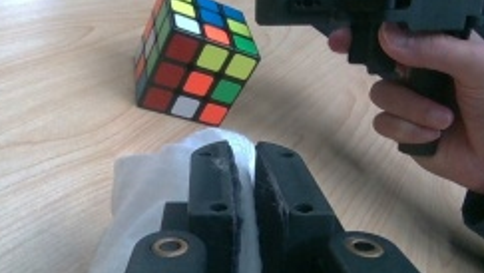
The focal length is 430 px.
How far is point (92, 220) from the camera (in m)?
0.193
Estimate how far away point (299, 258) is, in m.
0.079
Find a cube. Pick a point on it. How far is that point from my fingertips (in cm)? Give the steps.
Where the fingertips would meet: at (238, 194), depth ~ 11.4 cm
Cube: at (196, 60), depth ~ 24.4 cm
Forward = object depth - fingertip depth = 24.4 - 11.4 = 13.0 cm
Right of the fingertips ~ -1.2 cm
Down from the fingertips ~ -6.7 cm
Distance = sqrt(forward**2 + right**2 + down**2) = sqrt(13.0**2 + (-1.2)**2 + (-6.7)**2) = 14.7 cm
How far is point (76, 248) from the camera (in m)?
0.180
